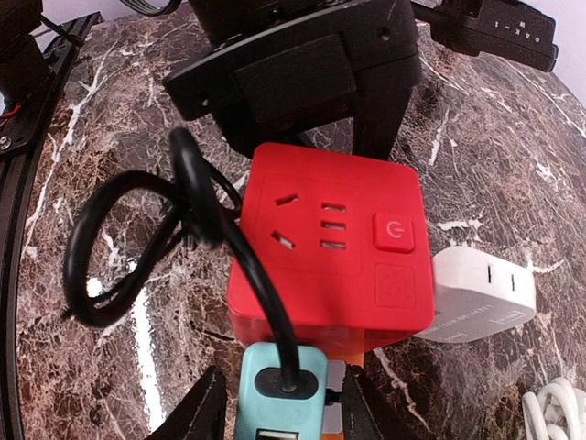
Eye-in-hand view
Which direction, left or right, in the camera's frame, would you tell someone to slide the white adapter @ 485,293 so it sits level with the gripper side to side?
(A) left (B) right
A

Does nudging the red cube socket @ 332,222 on its left side, as the camera sees it, move it closer or farther, relative to the white adapter @ 485,293?
(A) farther (B) closer
B

